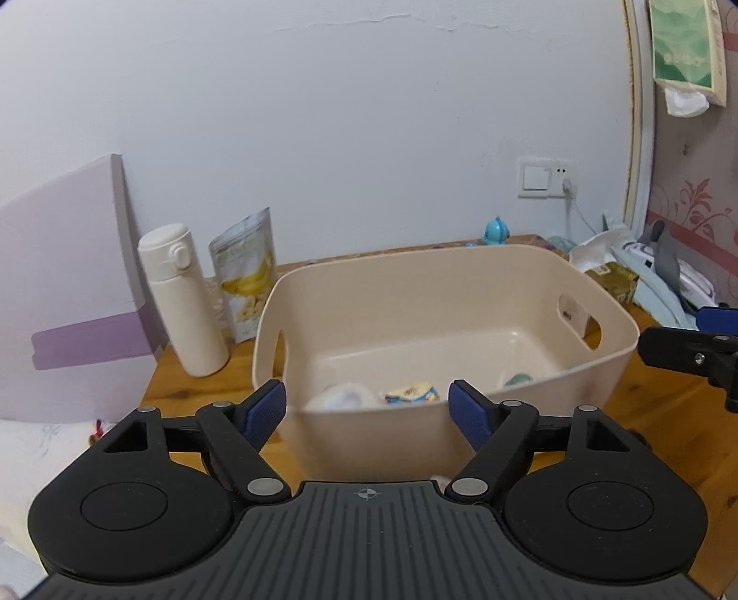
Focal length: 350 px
1. Tell me if the banana snack pouch near <246, 273> is nearer to the camera than 230 mm. (yes/no)
No
2. Judging from the image, how far is the cream bottle near <183, 301> from the beige bin near <462, 276>, in millimetres?
311 mm
3. Does the beige bin near <462, 276> lie beyond 600 mm of the camera? (yes/no)
No
4. What's the depth of the small colourful packet near <411, 394> in this frame, in millimetres?
319 mm
